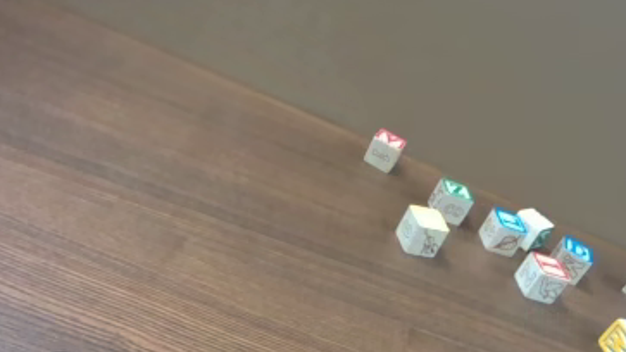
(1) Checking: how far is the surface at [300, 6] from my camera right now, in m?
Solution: 0.586 meters.
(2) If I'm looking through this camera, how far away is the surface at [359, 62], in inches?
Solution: 23.7 inches.
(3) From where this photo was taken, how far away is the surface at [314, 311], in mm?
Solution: 366 millimeters.
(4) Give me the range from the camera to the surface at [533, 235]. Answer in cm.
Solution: 52.5 centimeters.
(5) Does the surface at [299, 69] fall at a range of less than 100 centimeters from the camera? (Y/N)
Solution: Y.
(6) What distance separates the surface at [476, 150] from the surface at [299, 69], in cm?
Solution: 21.8 centimeters.
